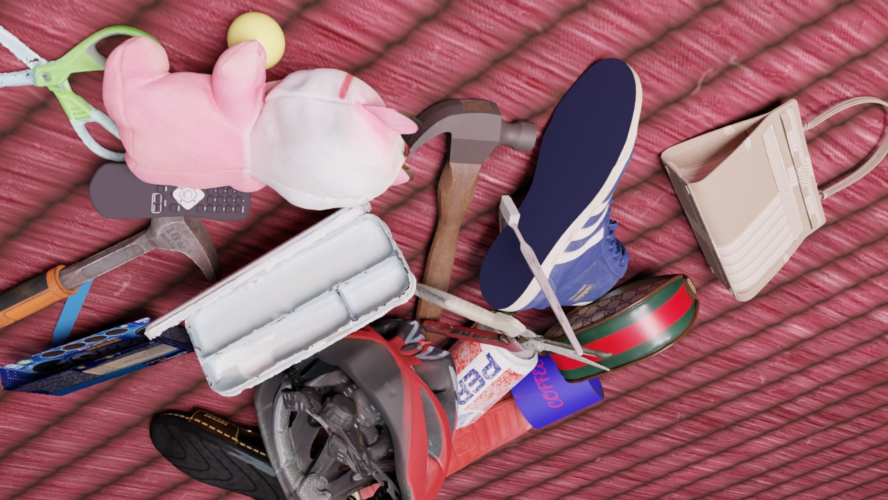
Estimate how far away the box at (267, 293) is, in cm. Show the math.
Edges: (147, 336), (369, 206)
Real size across the line of sight ~ 21.5 cm
Apparent size = sqrt((369 - 147)**2 + (336 - 206)**2) = 257 px
Focal length ~ 640 px
Distance = focal length * real size / apparent size = 640 * 21.5 / 257 = 53.5 cm
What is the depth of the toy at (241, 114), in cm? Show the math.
Edges: (103, 79), (418, 130)
Real size across the line of sight ~ 23.0 cm
Apparent size = sqrt((418 - 103)**2 + (130 - 79)**2) = 319 px
Distance = focal length * real size / apparent size = 640 * 23.0 / 319 = 46.1 cm
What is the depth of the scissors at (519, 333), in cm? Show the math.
Edges: (415, 292), (609, 357)
Real size across the line of sight ~ 19.2 cm
Apparent size = sqrt((609 - 415)**2 + (357 - 292)**2) = 205 px
Distance = focal length * real size / apparent size = 640 * 19.2 / 205 = 59.9 cm
